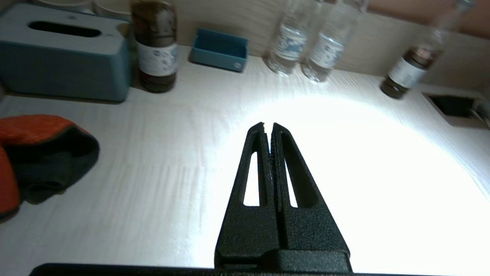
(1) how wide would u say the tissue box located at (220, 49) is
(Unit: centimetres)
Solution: ~7.2 centimetres.
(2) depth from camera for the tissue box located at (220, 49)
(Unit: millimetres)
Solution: ~535 millimetres.
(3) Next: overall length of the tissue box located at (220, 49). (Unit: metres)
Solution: ~0.115 metres.
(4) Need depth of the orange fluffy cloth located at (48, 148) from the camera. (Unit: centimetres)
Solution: ~28.6 centimetres.
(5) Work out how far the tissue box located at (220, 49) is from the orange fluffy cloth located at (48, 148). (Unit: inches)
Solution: ~14.5 inches.
